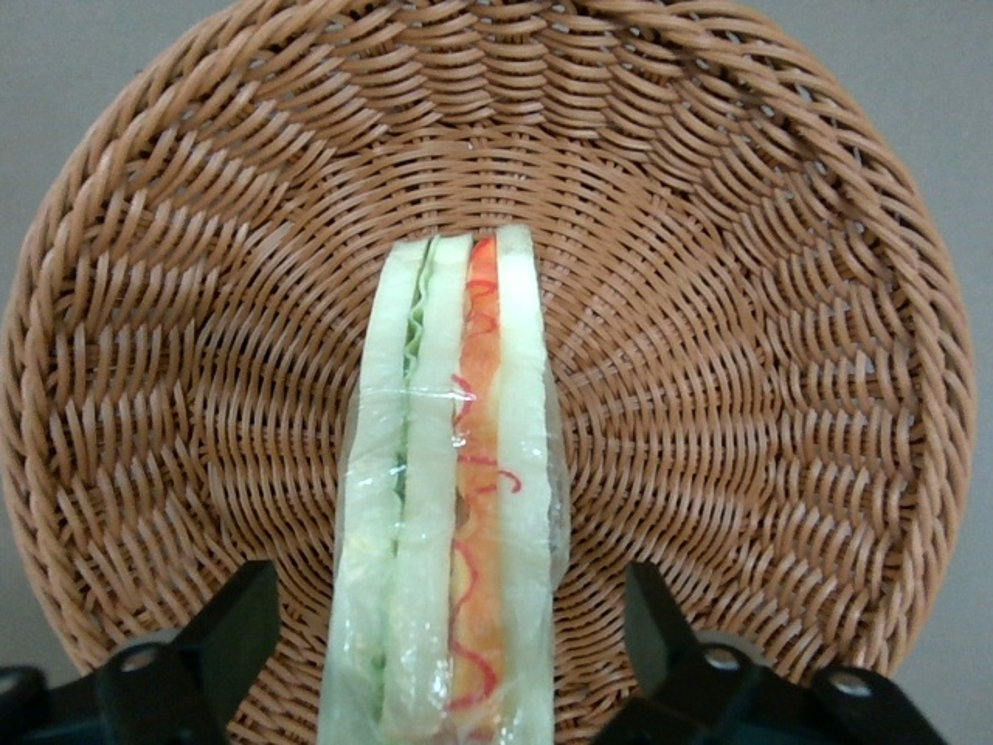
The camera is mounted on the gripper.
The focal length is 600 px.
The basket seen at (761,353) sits 13.5 centimeters from the gripper's fingertips.
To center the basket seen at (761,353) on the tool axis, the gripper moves 10.7 centimeters right and 5.3 centimeters up.
